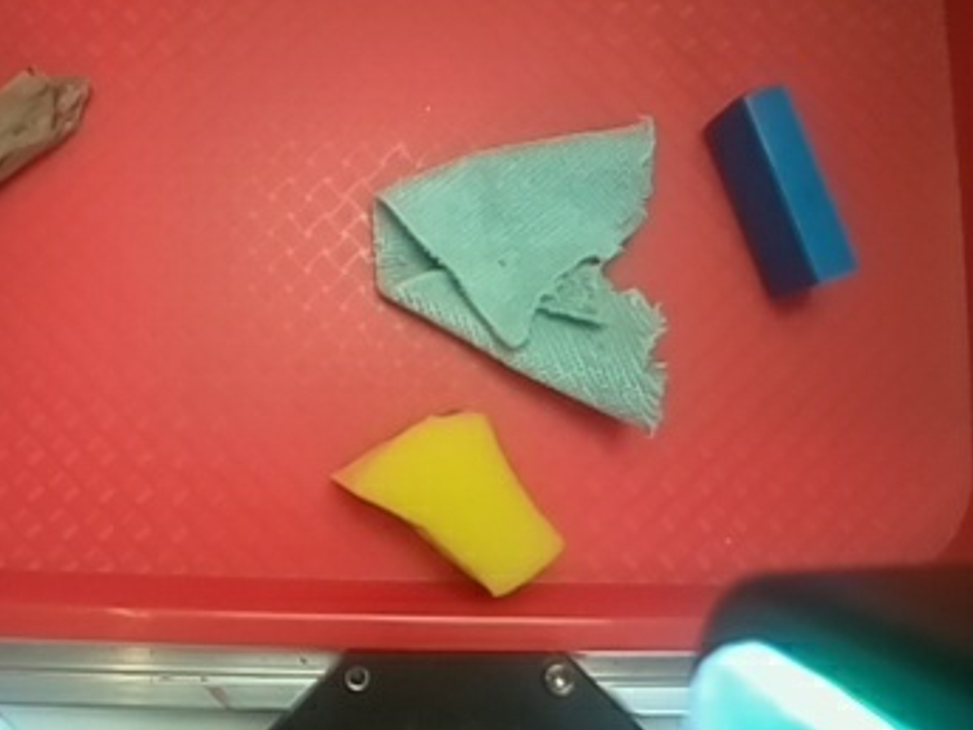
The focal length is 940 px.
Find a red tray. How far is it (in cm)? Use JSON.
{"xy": [69, 516], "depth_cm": 28.4}
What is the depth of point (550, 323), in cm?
27.4
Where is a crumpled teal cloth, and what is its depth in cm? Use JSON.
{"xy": [535, 247], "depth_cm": 27.9}
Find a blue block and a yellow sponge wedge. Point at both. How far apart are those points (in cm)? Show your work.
Blue block: pixel (779, 190), depth ≈ 27.2 cm
Yellow sponge wedge: pixel (453, 499), depth ≈ 25.7 cm
Offset across the image ≈ 13.2 cm
Depth offset = 27.2 − 25.7 = 1.5 cm
Straight-line distance = √(offset across the image² + depth offset²) = √(13.2² + 1.5²) = 13.3 cm
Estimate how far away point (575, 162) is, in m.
0.276
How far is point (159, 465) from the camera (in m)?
0.285
